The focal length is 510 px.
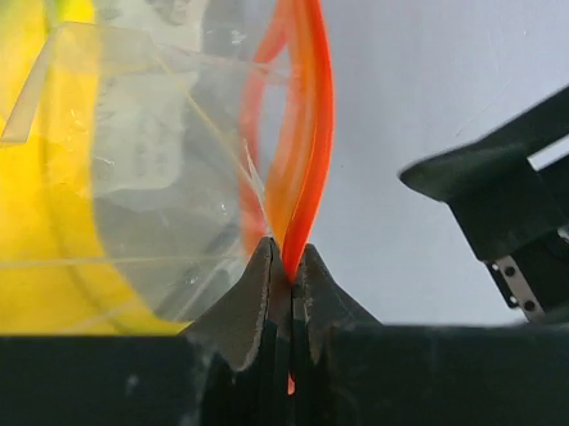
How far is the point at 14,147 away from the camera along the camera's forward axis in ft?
0.673

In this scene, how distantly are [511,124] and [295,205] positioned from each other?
7.42 inches

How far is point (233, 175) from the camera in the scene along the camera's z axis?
249 mm

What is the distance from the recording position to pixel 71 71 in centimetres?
22.1

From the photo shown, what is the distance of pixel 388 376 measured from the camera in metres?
0.033

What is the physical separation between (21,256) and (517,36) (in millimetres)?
669

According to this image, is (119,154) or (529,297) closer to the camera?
(119,154)

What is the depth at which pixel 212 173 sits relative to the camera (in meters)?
0.249

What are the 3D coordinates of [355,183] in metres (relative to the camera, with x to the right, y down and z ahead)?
(0.117, -0.049, 0.827)

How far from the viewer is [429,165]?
0.215 meters

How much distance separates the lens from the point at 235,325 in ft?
0.278

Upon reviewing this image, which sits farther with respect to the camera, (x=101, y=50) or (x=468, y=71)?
(x=468, y=71)

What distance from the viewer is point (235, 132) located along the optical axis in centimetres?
24.3

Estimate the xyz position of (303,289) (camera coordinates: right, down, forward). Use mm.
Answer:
(4, 15, 102)

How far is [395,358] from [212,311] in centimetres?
6.3

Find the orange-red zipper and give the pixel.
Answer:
[301, 122]

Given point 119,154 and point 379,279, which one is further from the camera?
point 379,279

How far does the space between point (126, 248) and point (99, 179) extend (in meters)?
0.035
